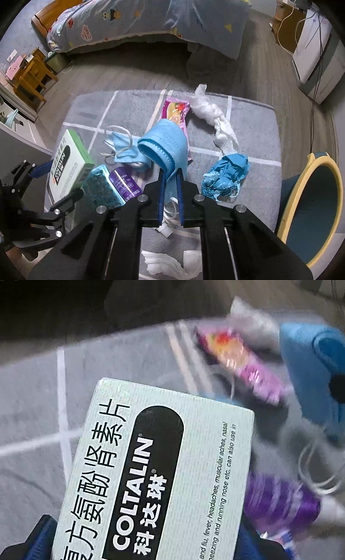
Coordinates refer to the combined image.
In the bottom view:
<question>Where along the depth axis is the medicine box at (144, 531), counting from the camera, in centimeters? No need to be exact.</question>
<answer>The camera is separated from the medicine box at (144, 531) by 10 cm.</answer>
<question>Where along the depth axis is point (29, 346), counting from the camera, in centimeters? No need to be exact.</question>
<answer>The camera is separated from point (29, 346) by 59 cm.</answer>
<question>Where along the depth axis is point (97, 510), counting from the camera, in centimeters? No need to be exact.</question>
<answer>The camera is separated from point (97, 510) by 10 cm.</answer>
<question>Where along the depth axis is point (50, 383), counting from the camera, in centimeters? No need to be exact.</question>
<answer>The camera is separated from point (50, 383) by 24 cm.</answer>
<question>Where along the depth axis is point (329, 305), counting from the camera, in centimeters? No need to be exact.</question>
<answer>The camera is separated from point (329, 305) by 85 cm.</answer>
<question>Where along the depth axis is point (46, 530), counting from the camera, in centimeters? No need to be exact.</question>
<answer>The camera is separated from point (46, 530) by 9 cm.</answer>
